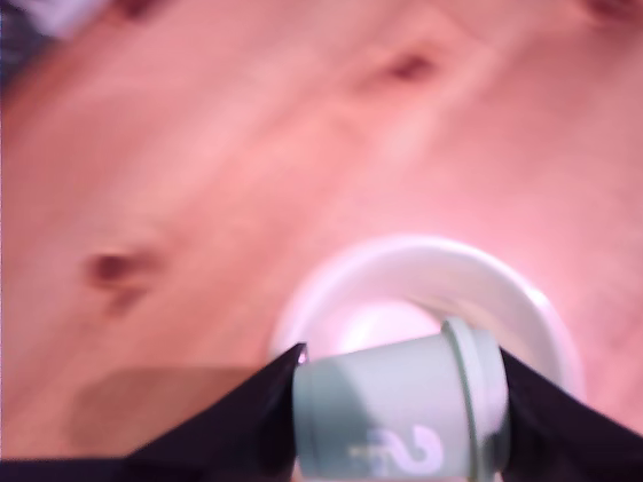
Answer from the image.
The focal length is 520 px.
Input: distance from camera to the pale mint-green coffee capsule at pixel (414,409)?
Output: 10.0 cm.
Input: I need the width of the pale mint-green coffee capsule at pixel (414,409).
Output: 2.7 cm.
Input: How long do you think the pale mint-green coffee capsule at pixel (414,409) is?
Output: 4.2 cm.
